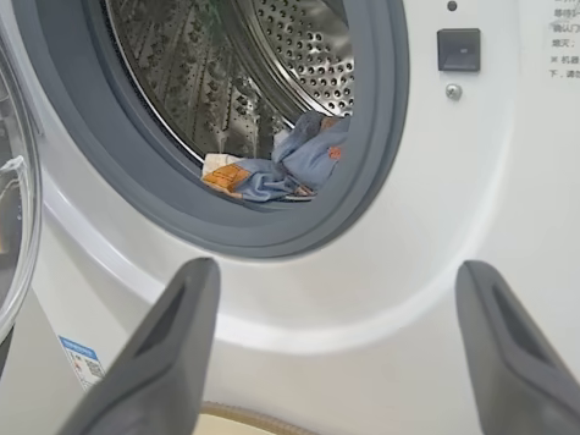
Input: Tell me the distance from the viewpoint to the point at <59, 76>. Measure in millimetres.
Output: 478 mm
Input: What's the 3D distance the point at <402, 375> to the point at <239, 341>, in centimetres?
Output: 14.9 cm
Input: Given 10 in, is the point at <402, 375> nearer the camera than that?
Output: no
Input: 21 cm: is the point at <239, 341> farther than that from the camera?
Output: yes
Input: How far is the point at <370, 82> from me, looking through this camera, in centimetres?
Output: 32.1 cm
